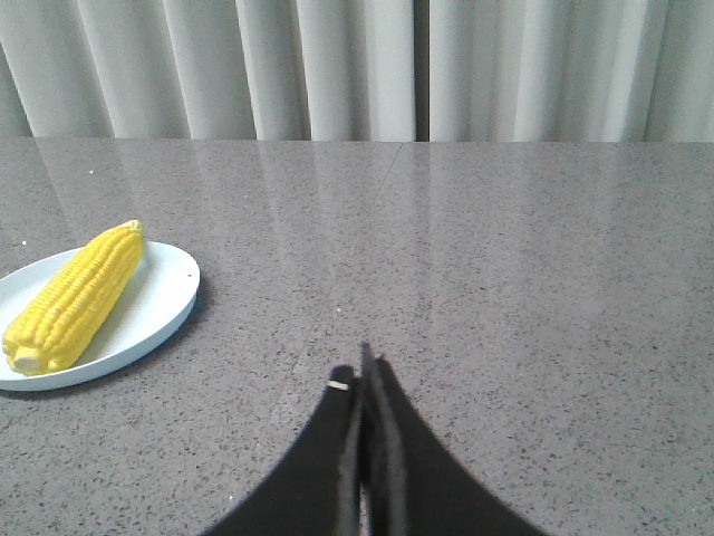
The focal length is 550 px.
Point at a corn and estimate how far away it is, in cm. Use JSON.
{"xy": [50, 334], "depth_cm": 37.0}
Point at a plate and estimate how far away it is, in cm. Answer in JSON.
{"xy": [157, 300], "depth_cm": 45.6}
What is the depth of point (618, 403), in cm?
33.2
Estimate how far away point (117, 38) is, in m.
0.809
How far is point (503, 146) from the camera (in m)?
0.725
